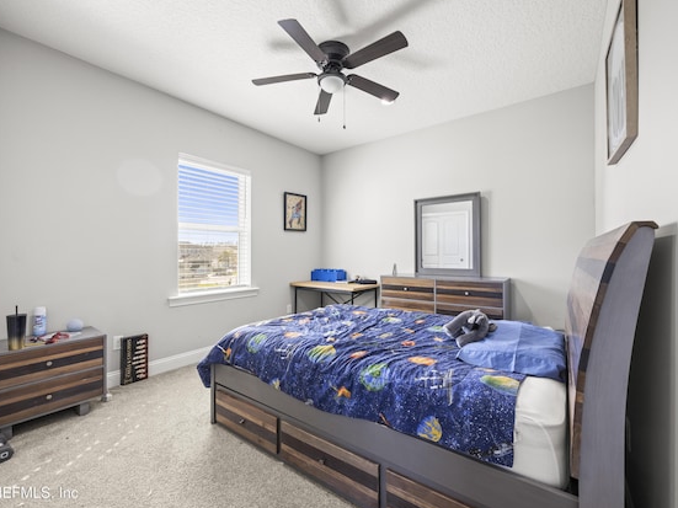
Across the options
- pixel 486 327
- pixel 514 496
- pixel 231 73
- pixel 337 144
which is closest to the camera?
pixel 514 496

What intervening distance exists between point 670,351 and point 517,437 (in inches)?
21.2

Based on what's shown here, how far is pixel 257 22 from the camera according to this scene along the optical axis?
2.21 m

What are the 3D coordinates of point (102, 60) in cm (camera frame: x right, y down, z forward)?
(-204, -167, 271)

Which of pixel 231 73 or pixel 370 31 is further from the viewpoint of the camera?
pixel 231 73

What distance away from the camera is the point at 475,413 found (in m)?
1.22

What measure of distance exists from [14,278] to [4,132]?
1098 millimetres

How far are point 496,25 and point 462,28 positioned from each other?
0.76ft

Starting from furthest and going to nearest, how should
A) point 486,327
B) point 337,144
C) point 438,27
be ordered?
1. point 337,144
2. point 438,27
3. point 486,327

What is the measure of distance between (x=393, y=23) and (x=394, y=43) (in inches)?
15.4

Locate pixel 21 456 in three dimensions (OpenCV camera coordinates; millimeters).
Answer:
(-1931, 1234, 1900)

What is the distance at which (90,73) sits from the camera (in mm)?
2755

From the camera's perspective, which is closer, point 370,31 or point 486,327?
point 486,327

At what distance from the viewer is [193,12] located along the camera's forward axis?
2.12m

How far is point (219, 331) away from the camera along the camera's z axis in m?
3.77

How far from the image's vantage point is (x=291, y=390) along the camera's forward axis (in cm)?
176

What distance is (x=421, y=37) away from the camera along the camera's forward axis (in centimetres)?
238

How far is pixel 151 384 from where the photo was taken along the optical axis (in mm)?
2954

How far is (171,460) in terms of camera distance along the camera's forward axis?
189 centimetres

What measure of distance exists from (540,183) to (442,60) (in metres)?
1.69

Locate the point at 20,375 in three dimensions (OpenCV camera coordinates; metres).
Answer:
(-2.14, 0.82, 2.10)

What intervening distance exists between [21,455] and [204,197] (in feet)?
8.62

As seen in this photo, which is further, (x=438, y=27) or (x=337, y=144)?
(x=337, y=144)
